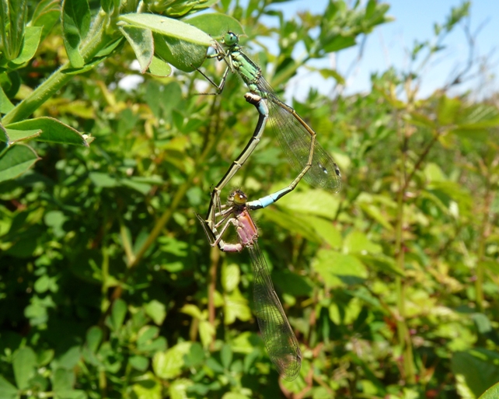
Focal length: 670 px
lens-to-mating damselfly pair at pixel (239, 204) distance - 7.7 cm
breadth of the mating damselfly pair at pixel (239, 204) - 1.6 cm
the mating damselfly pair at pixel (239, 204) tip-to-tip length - 4.2 cm
